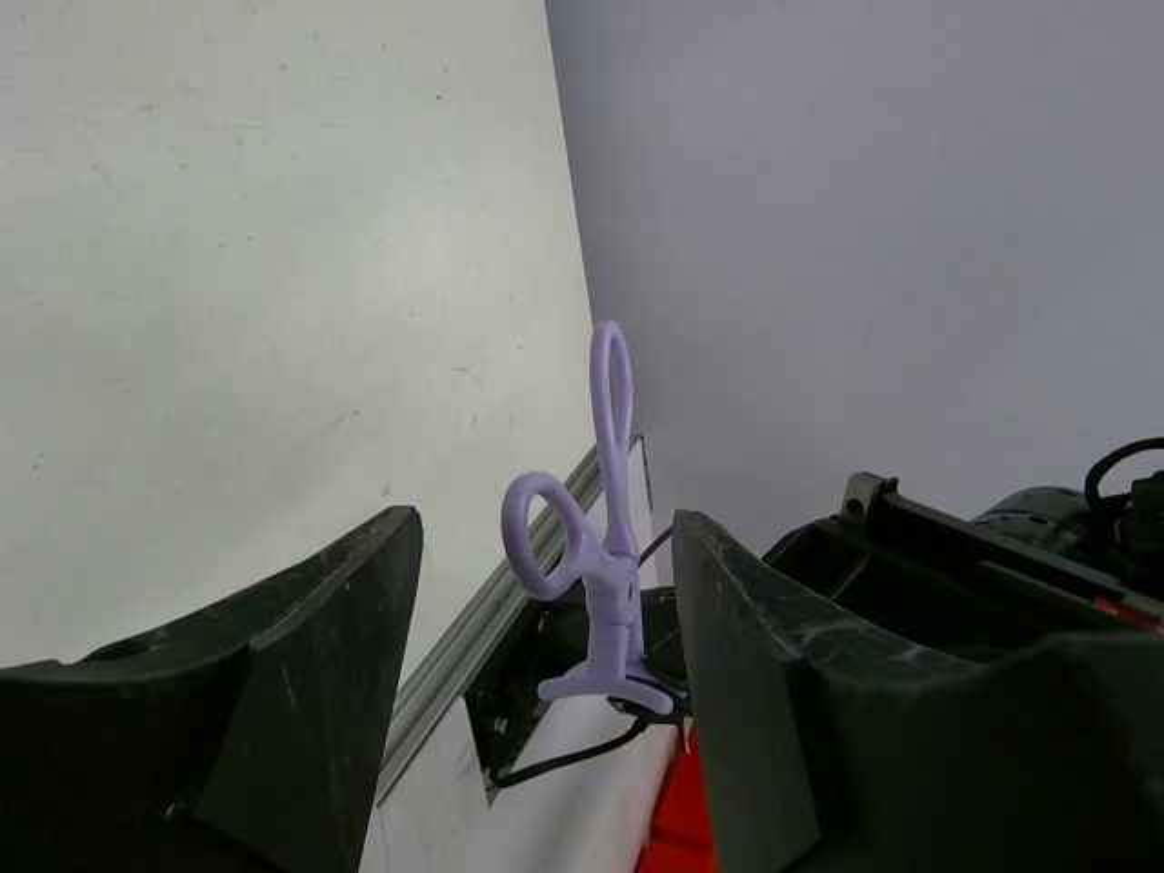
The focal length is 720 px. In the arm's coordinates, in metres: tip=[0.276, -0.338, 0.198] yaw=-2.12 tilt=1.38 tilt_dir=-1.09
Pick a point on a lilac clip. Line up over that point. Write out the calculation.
Lilac clip: at (604, 564)
Spot straight below the gripper: (516, 523)
Gap right in the picture ≈ 0.032 m
Gap up in the picture ≈ -0.010 m
Picture right, in the arm's axes = (cos(yaw), sin(yaw)) = (cos(-2.12), sin(-2.12)) = (-0.522, -0.853)
Picture up, in the arm's axes = (-sin(yaw), cos(yaw)) = (0.853, -0.522)
Move = gap right × picture right + gap up × picture up = 0.032 × (-0.522, -0.853) + (-0.010) × (0.853, -0.522) = (-0.025, -0.022) m
New position = tip + move = (0.276, -0.338) + (-0.025, -0.022) = (0.251, -0.360) m
Distance to move = √((-0.025)² + (-0.022)²) = 0.033 m
Lined up before moving (within 0.02 m)? 0.033 ≥ 0.02, so no
